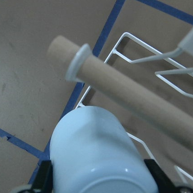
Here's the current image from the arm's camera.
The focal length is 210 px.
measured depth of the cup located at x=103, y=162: 12 centimeters.
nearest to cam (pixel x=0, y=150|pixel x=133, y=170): Pixel x=133, y=170.
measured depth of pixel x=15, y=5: 27 centimeters.
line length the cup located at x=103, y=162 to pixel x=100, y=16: 20 centimeters.
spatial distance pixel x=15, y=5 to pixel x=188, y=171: 31 centimeters.
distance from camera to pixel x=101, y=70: 20 centimeters.
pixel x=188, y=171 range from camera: 26 centimeters.
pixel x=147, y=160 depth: 15 centimeters.
